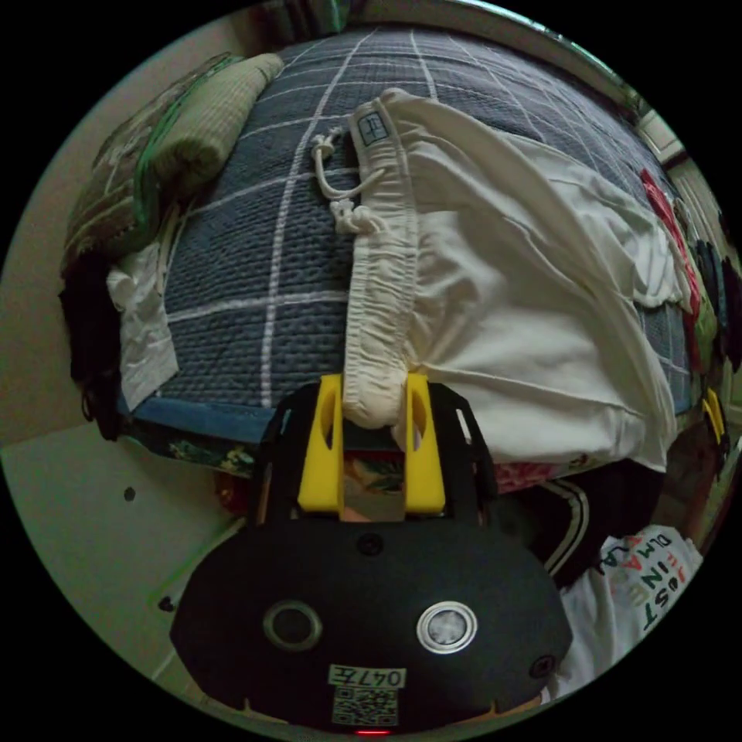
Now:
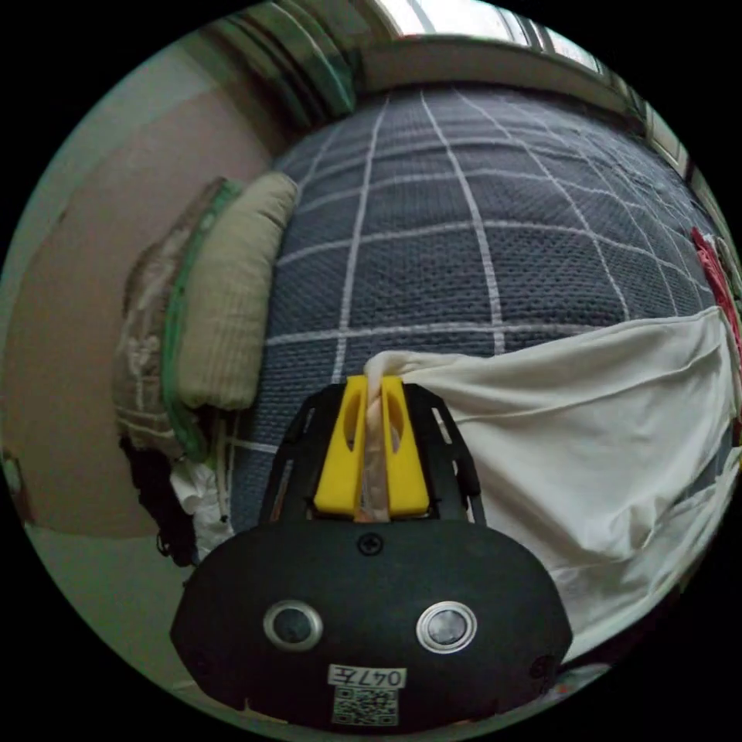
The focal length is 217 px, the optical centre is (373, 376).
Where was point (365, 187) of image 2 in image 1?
[343, 66]
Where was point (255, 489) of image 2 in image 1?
[201, 242]
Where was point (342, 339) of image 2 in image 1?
[314, 121]
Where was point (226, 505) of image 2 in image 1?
[161, 280]
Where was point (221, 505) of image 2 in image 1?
[157, 276]
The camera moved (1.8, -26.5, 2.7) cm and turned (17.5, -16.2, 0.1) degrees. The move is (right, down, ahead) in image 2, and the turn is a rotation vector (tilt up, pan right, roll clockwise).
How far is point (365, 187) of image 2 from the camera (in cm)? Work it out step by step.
In image 1: (343, 66)
Lens distortion: too large to triangulate
Estimated depth ≈ 33.8 cm
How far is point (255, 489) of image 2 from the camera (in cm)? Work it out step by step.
In image 1: (201, 242)
Lens distortion: too large to triangulate
Estimated depth ≈ 26.6 cm
